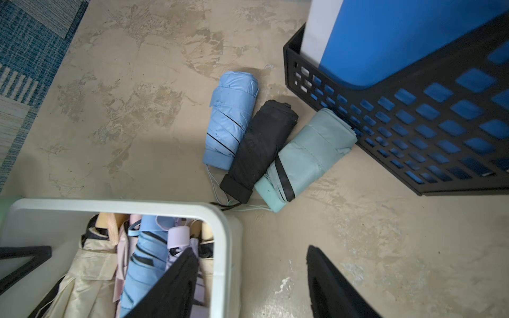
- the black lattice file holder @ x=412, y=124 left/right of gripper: right
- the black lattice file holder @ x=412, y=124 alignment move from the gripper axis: right 0.156 m, then up 0.037 m
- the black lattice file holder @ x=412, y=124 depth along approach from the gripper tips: 0.108 m
